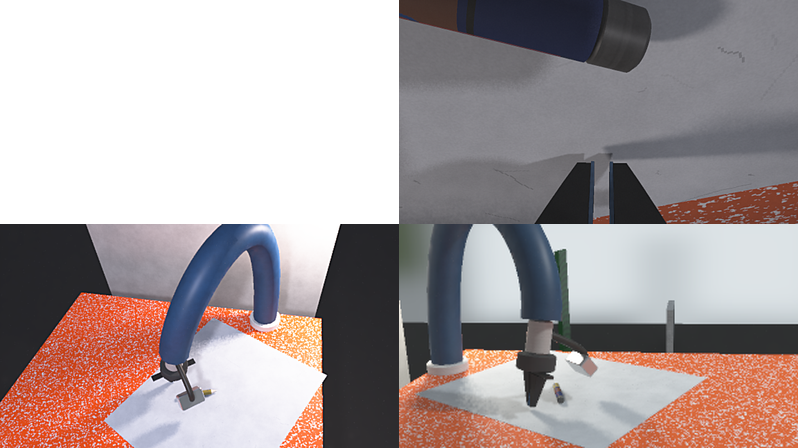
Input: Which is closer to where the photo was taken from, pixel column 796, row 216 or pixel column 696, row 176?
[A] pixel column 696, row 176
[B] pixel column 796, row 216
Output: [A]
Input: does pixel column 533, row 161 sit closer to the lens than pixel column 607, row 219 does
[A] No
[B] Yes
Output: [B]
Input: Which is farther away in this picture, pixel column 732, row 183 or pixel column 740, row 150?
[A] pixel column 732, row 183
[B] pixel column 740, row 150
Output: [A]
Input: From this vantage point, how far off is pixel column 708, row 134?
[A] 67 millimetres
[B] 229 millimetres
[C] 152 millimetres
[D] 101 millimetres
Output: [D]
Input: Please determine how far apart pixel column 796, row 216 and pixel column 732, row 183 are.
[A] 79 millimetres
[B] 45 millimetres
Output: [A]
